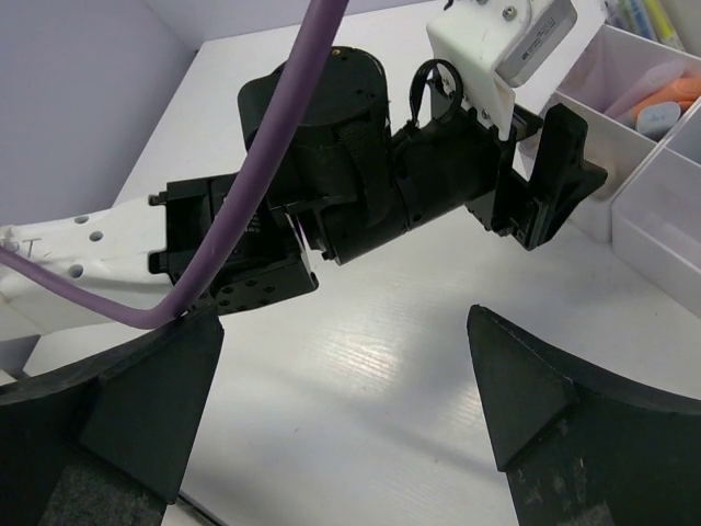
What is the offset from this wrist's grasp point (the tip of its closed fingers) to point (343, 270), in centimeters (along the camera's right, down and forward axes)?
(-1.3, -0.8, 33.3)

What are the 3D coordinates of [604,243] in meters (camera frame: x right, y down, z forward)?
(0.209, -0.014, 0.366)

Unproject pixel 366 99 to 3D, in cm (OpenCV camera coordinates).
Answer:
(0.3, -6.6, 17.7)

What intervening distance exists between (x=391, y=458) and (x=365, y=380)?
0.074 m

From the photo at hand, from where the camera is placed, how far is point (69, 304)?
223 millimetres

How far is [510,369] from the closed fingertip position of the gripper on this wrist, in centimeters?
6.1

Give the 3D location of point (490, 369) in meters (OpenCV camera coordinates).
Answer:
(0.037, 0.032, 0.123)

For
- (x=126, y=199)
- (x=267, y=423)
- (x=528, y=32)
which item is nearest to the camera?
(x=528, y=32)

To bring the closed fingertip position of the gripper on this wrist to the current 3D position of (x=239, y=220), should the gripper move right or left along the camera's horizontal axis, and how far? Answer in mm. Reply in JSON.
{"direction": "left", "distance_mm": 24}

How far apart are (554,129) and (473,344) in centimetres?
13.9

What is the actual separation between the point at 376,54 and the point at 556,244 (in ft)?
1.266

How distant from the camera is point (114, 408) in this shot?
0.085 meters

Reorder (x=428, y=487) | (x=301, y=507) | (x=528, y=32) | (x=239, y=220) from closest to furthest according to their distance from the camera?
(x=239, y=220), (x=528, y=32), (x=428, y=487), (x=301, y=507)

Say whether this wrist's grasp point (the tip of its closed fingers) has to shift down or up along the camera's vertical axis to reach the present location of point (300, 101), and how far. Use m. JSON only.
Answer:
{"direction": "up", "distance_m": 0.053}

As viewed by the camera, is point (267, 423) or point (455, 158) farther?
point (267, 423)

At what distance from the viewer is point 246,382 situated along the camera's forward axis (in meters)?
0.482

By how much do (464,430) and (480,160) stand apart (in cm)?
23.0

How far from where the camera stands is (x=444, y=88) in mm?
254

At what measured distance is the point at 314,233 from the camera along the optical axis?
24.3cm

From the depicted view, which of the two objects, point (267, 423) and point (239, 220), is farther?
point (267, 423)

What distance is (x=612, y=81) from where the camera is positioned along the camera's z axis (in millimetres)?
353

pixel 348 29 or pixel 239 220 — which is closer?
pixel 239 220

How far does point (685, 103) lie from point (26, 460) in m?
0.372

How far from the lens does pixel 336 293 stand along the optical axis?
1.553 feet

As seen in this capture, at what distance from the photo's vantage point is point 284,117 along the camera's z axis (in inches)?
3.69

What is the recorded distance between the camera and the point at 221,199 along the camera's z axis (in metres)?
0.244

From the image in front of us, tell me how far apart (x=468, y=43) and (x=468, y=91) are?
0.031 m
